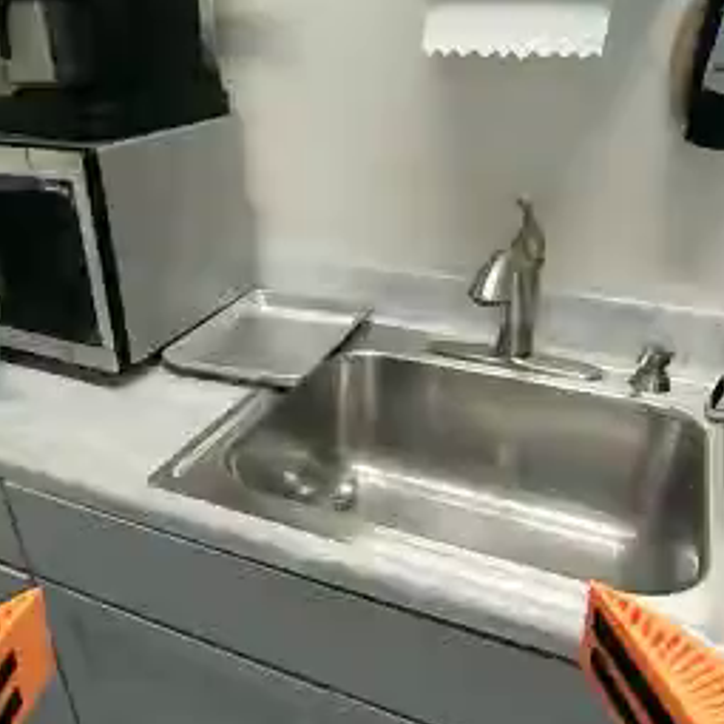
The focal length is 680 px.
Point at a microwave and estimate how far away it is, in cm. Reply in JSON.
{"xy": [117, 242], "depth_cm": 82.8}
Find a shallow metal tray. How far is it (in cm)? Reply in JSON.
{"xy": [268, 336], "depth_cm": 103.5}
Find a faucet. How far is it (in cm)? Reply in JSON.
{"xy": [506, 279], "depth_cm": 77.4}
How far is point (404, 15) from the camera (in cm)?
90.8
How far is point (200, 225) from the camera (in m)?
0.980
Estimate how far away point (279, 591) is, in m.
0.705
